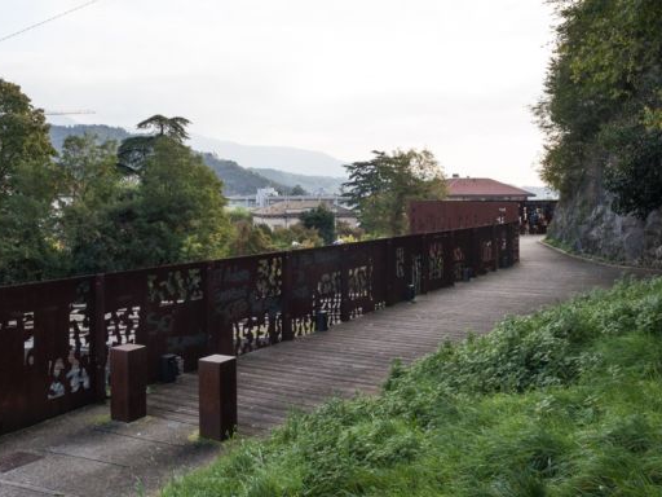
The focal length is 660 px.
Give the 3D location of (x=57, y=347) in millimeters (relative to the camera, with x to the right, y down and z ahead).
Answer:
(-2437, 882, 5931)

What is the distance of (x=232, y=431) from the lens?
18.0ft

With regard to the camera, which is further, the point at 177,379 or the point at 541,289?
the point at 541,289

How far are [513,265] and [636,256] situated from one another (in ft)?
12.3

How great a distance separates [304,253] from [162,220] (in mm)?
29335

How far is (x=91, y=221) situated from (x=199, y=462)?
3302 cm

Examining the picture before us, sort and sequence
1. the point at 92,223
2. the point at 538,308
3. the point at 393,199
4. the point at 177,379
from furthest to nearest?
the point at 393,199, the point at 92,223, the point at 538,308, the point at 177,379

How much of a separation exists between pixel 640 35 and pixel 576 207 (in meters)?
18.0

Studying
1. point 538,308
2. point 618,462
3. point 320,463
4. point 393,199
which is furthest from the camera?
point 393,199

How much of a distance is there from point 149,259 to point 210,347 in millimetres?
29888

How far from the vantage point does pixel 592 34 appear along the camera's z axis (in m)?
10.6

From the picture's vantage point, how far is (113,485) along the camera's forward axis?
14.8ft

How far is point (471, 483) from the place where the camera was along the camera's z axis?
322 centimetres

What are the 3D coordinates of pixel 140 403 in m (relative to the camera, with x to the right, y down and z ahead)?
(-1.70, 1.38, 5.95)

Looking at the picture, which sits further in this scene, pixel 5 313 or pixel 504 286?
pixel 504 286

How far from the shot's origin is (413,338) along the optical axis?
9613 millimetres

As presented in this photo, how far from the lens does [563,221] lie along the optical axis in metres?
29.8

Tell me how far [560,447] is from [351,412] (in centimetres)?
210

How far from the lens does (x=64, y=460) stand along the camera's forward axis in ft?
16.4

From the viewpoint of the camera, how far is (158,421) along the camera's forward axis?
5.89 m

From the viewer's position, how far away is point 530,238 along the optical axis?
36.5 m

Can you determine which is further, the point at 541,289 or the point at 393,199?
the point at 393,199

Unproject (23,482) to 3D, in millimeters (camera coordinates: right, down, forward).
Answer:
(-2112, 1605, 4578)
